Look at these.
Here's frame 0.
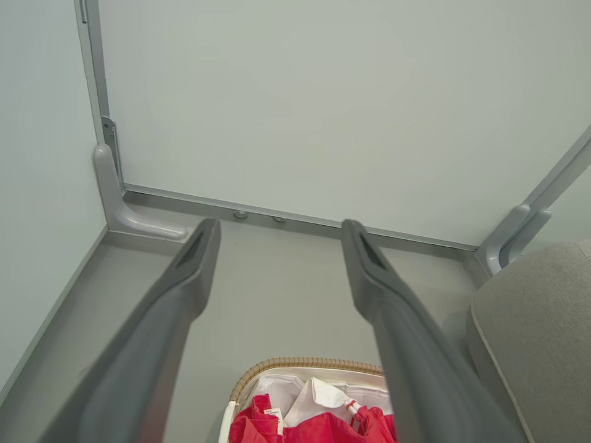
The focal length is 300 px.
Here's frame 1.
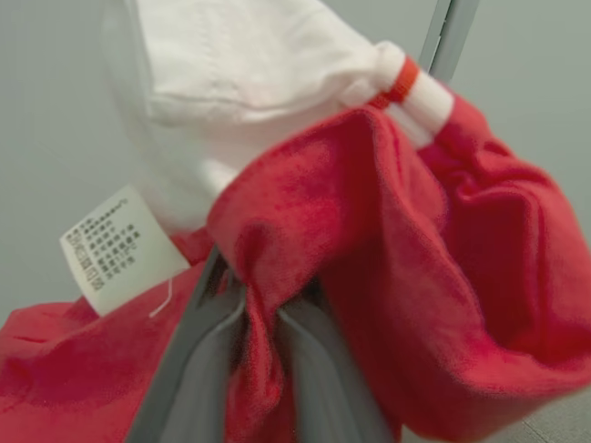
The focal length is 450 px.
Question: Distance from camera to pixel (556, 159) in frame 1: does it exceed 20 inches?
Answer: yep

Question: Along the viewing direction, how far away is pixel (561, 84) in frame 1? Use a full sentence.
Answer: In camera coordinates, pixel (561, 84) in frame 1 has a depth of 35.9 inches.

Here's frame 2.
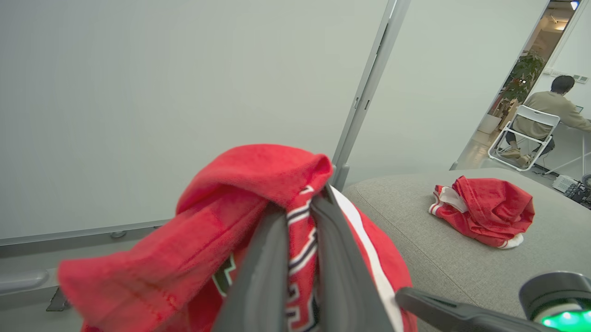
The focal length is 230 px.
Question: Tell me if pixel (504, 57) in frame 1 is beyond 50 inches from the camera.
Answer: nope

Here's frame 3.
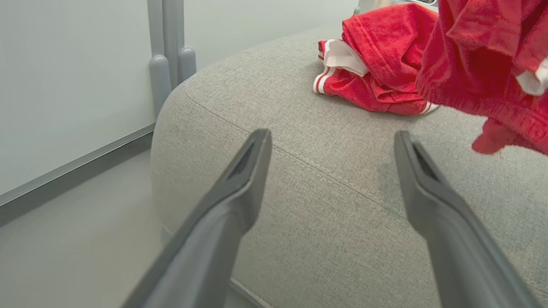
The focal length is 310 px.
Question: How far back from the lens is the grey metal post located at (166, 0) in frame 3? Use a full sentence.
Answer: The camera depth at the grey metal post located at (166, 0) in frame 3 is 23.4 inches.

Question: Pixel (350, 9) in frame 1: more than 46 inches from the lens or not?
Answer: nope

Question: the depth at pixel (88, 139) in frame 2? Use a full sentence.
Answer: Along the camera's viewing axis, pixel (88, 139) in frame 2 is 17.4 inches out.

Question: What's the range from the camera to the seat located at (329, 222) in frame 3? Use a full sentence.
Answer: The camera is separated from the seat located at (329, 222) in frame 3 by 11.6 inches.

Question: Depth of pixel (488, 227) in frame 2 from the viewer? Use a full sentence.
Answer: In camera coordinates, pixel (488, 227) in frame 2 has a depth of 15.8 inches.

